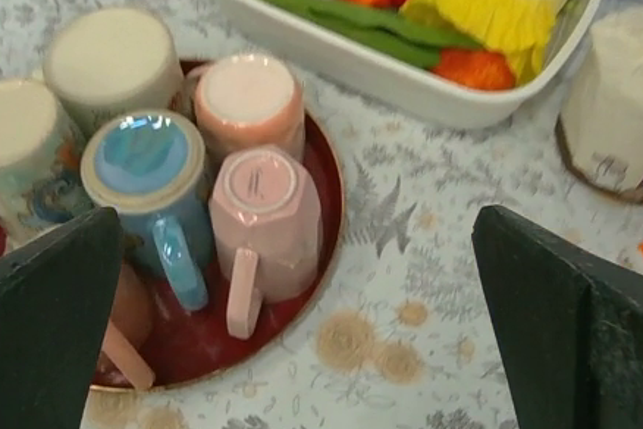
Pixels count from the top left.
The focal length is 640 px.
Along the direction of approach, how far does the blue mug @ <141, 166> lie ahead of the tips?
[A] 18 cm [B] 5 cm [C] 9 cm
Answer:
A
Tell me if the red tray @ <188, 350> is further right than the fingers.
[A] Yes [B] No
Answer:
B
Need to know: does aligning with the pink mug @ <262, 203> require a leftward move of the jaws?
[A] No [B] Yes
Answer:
B
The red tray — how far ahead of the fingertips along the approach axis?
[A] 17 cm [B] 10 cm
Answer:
B
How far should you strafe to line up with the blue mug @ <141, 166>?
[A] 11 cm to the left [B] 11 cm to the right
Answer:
A
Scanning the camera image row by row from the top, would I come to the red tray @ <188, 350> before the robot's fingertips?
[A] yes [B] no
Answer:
B
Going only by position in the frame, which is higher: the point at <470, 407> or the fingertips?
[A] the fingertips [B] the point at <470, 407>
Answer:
A
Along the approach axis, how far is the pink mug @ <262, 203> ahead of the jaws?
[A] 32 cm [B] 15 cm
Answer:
B
